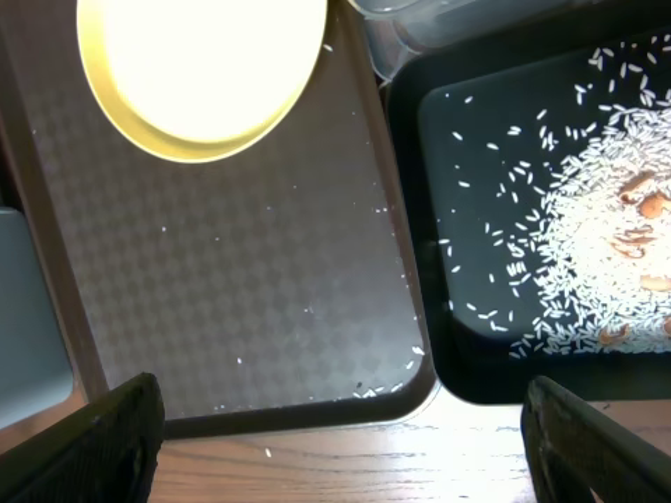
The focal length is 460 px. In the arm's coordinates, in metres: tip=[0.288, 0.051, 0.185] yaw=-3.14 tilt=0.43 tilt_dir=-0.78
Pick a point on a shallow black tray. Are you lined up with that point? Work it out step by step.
Shallow black tray: at (516, 69)
Where the gripper would land: (438, 268)
Offset right in the image ≈ 0.039 m
Offset up in the image ≈ 0.113 m
Image right, in the arm's axes = (cos(yaw), sin(yaw)) = (cos(-3.14), sin(-3.14)) = (-1.000, -0.002)
Image up, in the arm's axes = (-sin(yaw), cos(yaw)) = (0.002, -1.000)
Move = offset right * image right + offset up * image up = 0.039 * (-1.000, -0.002) + 0.113 * (0.002, -1.000) = (-0.039, -0.113) m
Goal = tip + move = (0.288, 0.051) + (-0.039, -0.113) = (0.249, -0.062) m
Length of the move = sqrt((-0.039)^2 + (-0.113)^2) = 0.120 m
Lined up (within 0.02 m)? 0.120 >= 0.02, so no
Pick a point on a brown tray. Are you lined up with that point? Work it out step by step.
Brown tray: at (224, 263)
Where the gripper would land: (438, 268)
Offset right in the image ≈ -0.151 m
Offset up in the image ≈ -0.006 m
Image right, in the arm's axes = (cos(yaw), sin(yaw)) = (cos(-3.14), sin(-3.14)) = (-1.000, -0.002)
Image up, in the arm's axes = (-sin(yaw), cos(yaw)) = (0.002, -1.000)
Move = offset right * image right + offset up * image up = -0.151 * (-1.000, -0.002) + (-0.006) * (0.002, -1.000) = (0.151, 0.006) m
Goal = tip + move = (0.288, 0.051) + (0.151, 0.006) = (0.439, 0.057) m
Length of the move = sqrt(0.151^2 + 0.006^2) = 0.151 m
Lined up (within 0.02 m)? 0.151 >= 0.02, so no
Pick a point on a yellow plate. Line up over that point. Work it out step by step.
Yellow plate: at (199, 64)
Where the gripper would land: (438, 268)
Offset right in the image ≈ -0.164 m
Offset up in the image ≈ 0.131 m
Image right, in the arm's axes = (cos(yaw), sin(yaw)) = (cos(-3.14), sin(-3.14)) = (-1.000, -0.002)
Image up, in the arm's axes = (-sin(yaw), cos(yaw)) = (0.002, -1.000)
Move = offset right * image right + offset up * image up = -0.164 * (-1.000, -0.002) + 0.131 * (0.002, -1.000) = (0.164, -0.131) m
Goal = tip + move = (0.288, 0.051) + (0.164, -0.131) = (0.452, -0.080) m
Length of the move = sqrt(0.164^2 + (-0.131)^2) = 0.210 m
Lined up to begin with (within 0.02 m)? 0.210 >= 0.02, so no
